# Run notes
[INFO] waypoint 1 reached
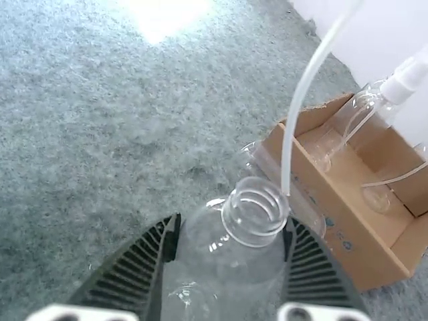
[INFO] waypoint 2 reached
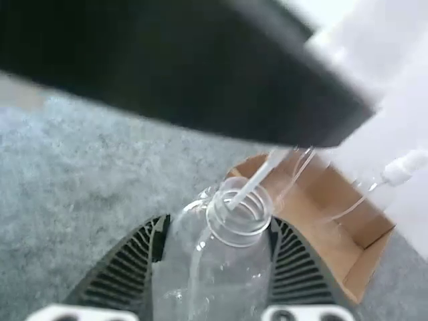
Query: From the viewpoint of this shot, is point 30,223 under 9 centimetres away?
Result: No.
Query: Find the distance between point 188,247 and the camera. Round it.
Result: Approximately 11 centimetres.
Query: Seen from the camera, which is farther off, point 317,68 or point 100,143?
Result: Point 100,143.
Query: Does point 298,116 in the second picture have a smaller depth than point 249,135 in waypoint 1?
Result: Yes.
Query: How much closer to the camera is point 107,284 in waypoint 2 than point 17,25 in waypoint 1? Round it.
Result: 20 centimetres.
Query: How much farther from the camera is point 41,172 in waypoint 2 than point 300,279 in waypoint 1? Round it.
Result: 17 centimetres.
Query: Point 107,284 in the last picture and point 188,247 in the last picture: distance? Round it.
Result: Approximately 3 centimetres.
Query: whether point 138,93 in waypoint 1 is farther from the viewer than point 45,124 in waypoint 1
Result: Yes.
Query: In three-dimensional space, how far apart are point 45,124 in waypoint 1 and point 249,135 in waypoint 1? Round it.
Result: Approximately 19 centimetres.
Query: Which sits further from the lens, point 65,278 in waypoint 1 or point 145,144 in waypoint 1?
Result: Point 145,144 in waypoint 1.
